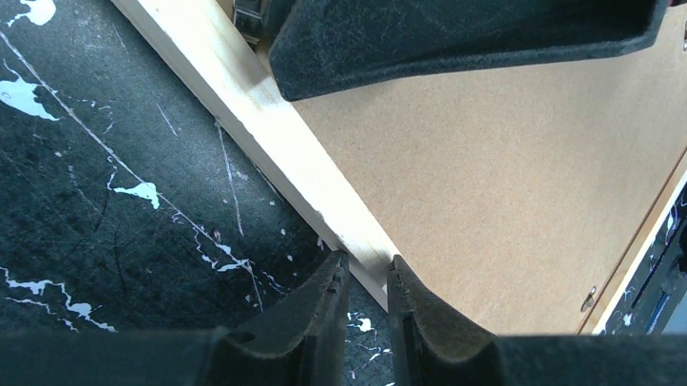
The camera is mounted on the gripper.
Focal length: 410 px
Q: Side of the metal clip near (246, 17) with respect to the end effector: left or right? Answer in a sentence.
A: With the gripper as reference, the metal clip near (246, 17) sits to the left.
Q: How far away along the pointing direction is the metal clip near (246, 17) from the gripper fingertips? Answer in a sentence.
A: Projected onto the approach axis, the distance from the fingertips to the metal clip near (246, 17) comes to 28 millimeters.
